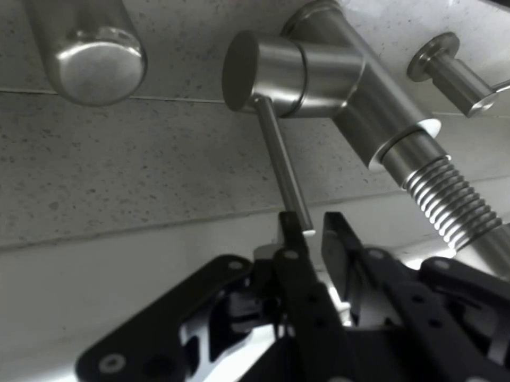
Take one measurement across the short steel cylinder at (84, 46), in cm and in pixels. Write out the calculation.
Actual size ≈ 3.9 cm
Endpoints: (41, 60), (135, 30)
Size in the image = sqrt((135 - 41)^2 + (60 - 30)^2) = 99 px
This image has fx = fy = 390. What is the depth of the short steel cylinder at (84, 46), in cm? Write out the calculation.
Depth = focal length * actual size / size in the image = 390 * 3.9 / 99 = 15.4 cm
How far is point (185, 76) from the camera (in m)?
0.268
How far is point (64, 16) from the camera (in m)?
0.155
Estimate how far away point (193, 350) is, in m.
0.098
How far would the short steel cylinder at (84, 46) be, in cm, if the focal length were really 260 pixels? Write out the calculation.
Depth = focal length * actual size / size in the image = 260 * 3.9 / 99 = 10.2 cm
